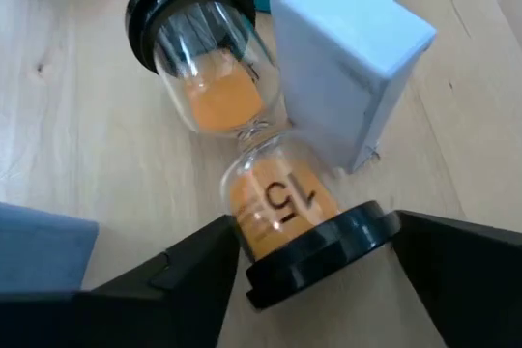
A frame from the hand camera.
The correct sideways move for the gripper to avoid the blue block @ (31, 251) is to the right.
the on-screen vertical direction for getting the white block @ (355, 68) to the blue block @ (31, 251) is down
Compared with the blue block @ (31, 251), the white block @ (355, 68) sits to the right in the photo.
